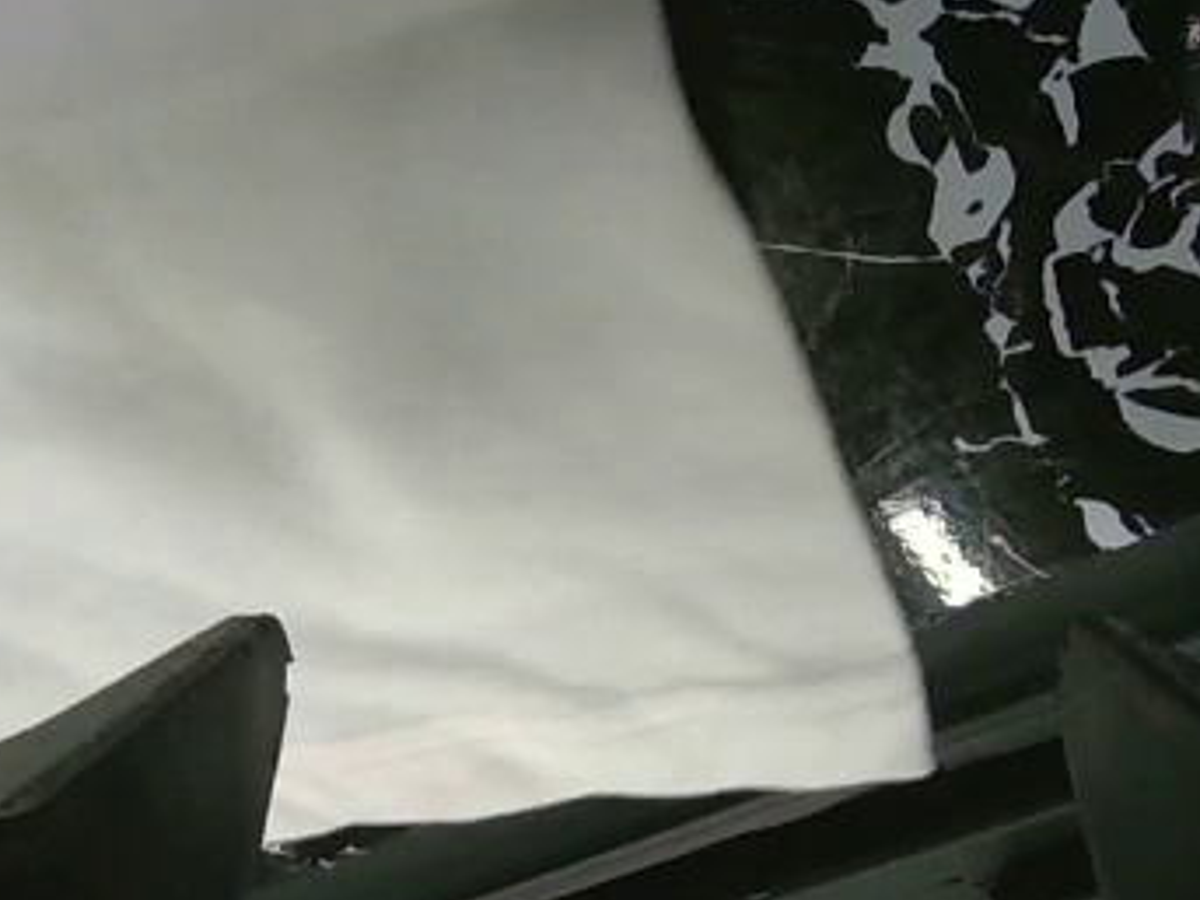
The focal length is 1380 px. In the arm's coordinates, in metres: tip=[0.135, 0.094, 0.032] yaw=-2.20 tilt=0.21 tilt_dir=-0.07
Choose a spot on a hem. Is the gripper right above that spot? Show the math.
Hem: pixel (253, 320)
Going straight down, the gripper lands at: (694, 494)
Offset right in the picture ≈ -0.051 m
Offset up in the picture ≈ 0.024 m
Picture right, in the arm's axes = (cos(yaw), sin(yaw)) = (cos(-2.20), sin(-2.20)) = (-0.589, -0.808)
Picture up, in the arm's axes = (-sin(yaw), cos(yaw)) = (0.808, -0.589)
Move = offset right × picture right + offset up × picture up = -0.051 × (-0.589, -0.808) + 0.024 × (0.808, -0.589) = (0.049, 0.027) m
Target = tip + move = (0.135, 0.094) + (0.049, 0.027) = (0.184, 0.121) m
Length of the move = √(0.049² + 0.027²) = 0.056 m
Lined up (within 0.02 m)? 0.056 ≥ 0.02, so no
